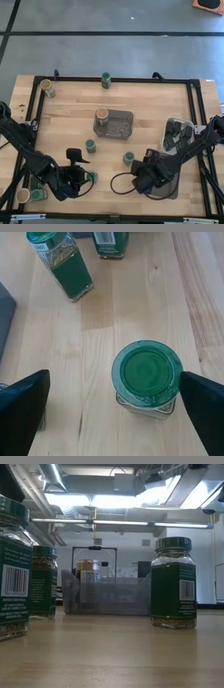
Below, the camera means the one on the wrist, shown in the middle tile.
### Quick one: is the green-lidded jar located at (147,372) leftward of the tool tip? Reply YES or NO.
NO

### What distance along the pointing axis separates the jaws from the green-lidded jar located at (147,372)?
16 mm

